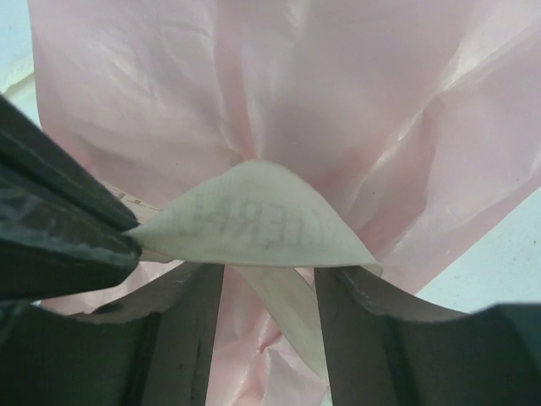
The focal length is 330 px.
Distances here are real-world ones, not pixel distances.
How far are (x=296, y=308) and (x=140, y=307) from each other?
11.7 cm

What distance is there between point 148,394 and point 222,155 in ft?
0.518

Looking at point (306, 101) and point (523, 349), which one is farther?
point (306, 101)

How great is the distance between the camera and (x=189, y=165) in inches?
8.27

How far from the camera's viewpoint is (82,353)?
44 millimetres

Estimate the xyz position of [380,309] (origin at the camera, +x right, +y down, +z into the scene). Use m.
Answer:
(0.023, 0.024, 0.073)

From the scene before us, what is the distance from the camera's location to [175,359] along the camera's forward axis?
0.075m

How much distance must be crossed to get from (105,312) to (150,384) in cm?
1.8

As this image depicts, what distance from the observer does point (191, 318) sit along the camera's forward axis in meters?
0.089

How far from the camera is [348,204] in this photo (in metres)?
0.208

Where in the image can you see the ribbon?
[254,224]

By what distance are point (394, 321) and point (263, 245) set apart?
49 millimetres

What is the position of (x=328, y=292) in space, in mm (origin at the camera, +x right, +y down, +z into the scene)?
(18, 31, 116)

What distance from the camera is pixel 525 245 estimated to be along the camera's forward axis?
7.78 inches

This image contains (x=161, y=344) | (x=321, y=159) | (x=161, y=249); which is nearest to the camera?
(x=161, y=344)

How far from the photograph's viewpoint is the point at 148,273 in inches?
8.27

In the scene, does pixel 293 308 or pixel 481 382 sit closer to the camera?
pixel 481 382

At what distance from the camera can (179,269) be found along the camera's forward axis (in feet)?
0.343
